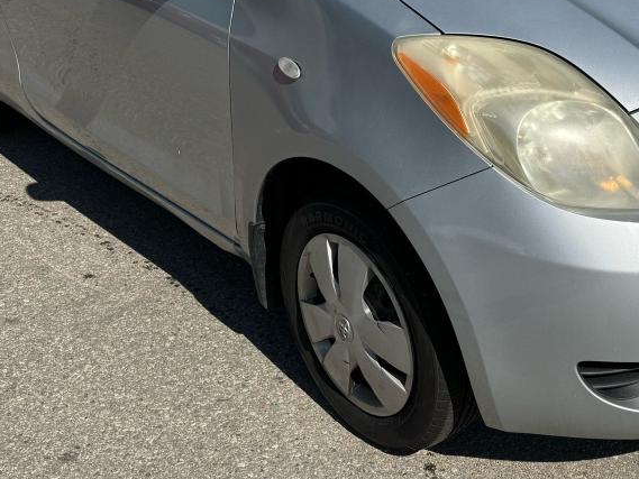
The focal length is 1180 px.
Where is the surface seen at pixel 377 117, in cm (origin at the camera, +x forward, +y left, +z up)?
(247, -12, 26)

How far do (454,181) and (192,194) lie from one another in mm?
1106

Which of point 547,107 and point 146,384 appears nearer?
point 547,107

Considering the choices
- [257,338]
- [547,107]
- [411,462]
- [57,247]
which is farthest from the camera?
[57,247]

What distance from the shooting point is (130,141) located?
11.4 feet

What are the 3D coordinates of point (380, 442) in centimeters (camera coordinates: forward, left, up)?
(287, -15, -48)

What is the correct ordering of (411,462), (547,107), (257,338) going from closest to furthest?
(547,107) → (411,462) → (257,338)

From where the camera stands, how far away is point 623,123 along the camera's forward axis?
2327mm

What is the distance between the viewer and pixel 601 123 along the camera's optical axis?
233 cm

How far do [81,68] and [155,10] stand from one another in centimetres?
56

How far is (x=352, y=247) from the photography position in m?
2.67

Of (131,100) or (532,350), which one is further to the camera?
(131,100)

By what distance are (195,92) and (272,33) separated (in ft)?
1.27

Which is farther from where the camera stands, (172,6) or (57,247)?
(57,247)

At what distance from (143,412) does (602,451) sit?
3.82 feet

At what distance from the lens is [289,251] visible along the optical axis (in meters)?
2.92

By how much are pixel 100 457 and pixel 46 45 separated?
1404mm

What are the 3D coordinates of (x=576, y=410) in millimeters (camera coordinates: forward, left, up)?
(2432, -530, -353)

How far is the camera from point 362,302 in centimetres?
273

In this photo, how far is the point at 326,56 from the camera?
2.60m

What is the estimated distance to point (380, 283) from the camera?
2.66m

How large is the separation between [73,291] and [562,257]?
1.93 metres

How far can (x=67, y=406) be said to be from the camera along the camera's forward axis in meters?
3.19
